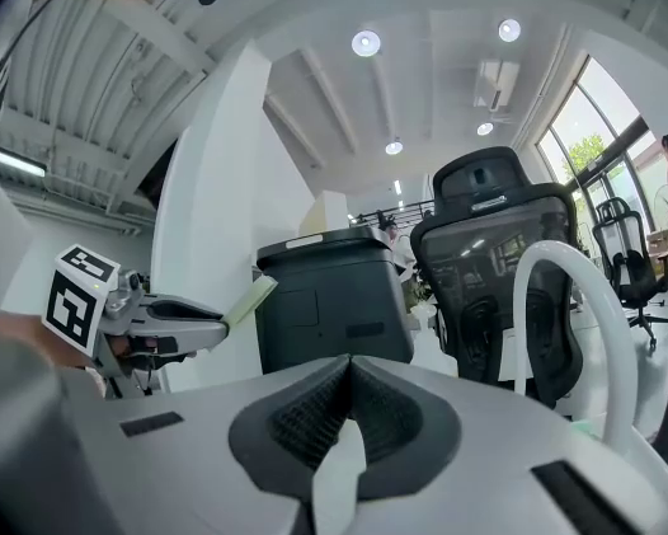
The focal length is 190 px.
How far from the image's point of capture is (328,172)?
631.2cm

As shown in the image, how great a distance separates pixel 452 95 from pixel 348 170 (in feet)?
12.828

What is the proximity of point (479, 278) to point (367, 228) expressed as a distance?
1.274 feet

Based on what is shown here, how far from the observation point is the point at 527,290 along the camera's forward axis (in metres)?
0.157

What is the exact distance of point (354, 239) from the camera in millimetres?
599

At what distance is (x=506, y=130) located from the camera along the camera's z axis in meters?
3.734

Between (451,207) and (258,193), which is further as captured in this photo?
(258,193)

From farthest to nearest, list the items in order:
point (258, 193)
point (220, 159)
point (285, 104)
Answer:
point (285, 104)
point (258, 193)
point (220, 159)

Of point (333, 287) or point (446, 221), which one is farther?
point (333, 287)

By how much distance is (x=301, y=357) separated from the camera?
2.058ft

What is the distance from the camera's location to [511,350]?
15.42 inches

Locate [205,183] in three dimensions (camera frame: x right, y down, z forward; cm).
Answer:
(-40.7, -25.6, 51.3)

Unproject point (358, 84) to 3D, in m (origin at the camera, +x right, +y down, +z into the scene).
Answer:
(0.525, -4.493, 3.563)

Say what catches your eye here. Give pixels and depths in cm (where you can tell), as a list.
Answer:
- faucet [608,318]
- board [249,294]: 22.4 cm

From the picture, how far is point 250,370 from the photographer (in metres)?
0.578

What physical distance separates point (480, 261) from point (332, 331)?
1.686ft

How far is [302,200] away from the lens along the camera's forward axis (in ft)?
9.817

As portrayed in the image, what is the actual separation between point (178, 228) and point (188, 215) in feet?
0.205
